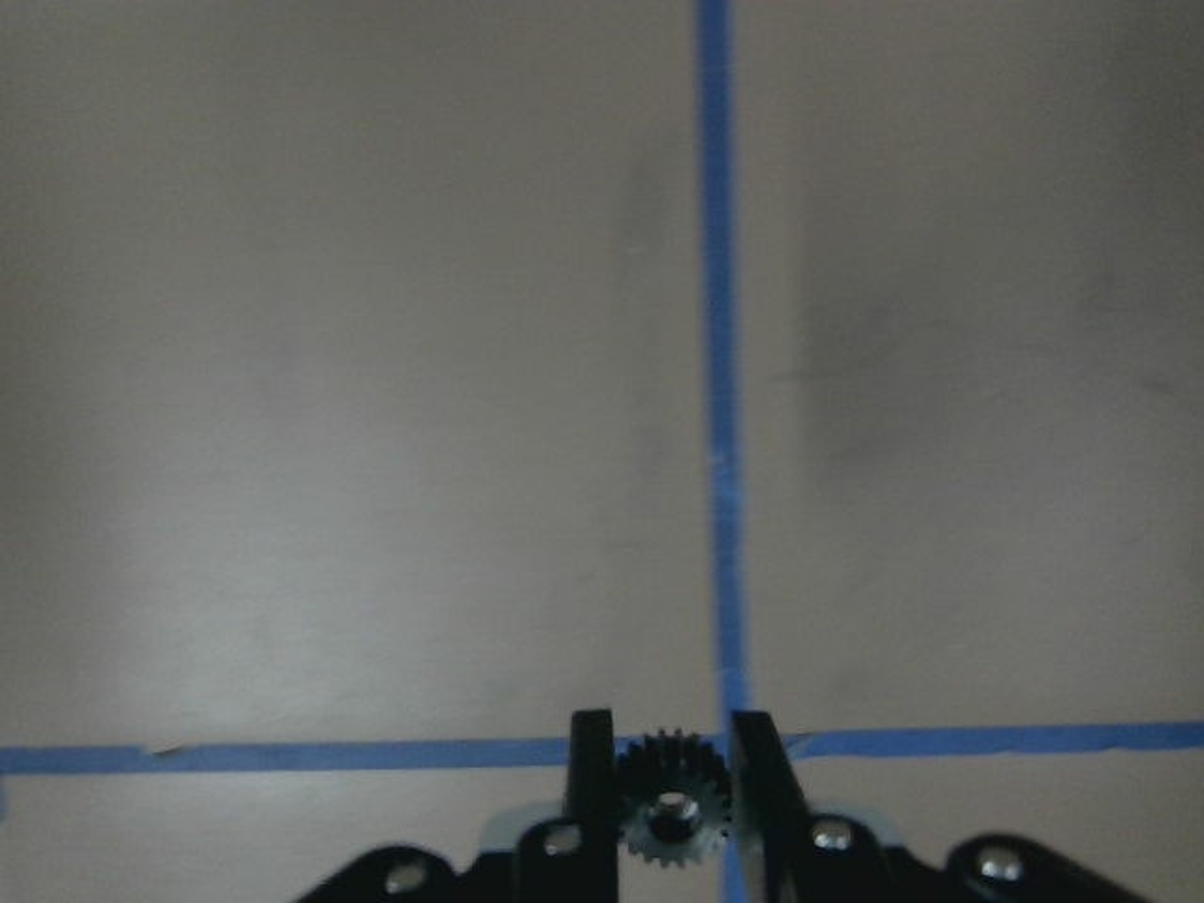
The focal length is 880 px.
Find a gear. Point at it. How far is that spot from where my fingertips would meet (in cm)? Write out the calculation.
Where the fingertips would meet: pixel (670, 766), depth ≈ 16.0 cm
Gear: pixel (674, 785), depth ≈ 13.1 cm
Forward = object depth - fingertip depth = 13.1 - 16.0 = -2.9 cm
Right of the fingertips ≈ -0.1 cm
Down from the fingertips ≈ -0.8 cm
Distance = √(forward² + right² + down²) = √((-2.9)² + (-0.1)² + (-0.8)²) = 3.0 cm
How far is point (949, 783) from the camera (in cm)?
28.5
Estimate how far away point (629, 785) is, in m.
0.132
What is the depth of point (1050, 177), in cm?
25.2
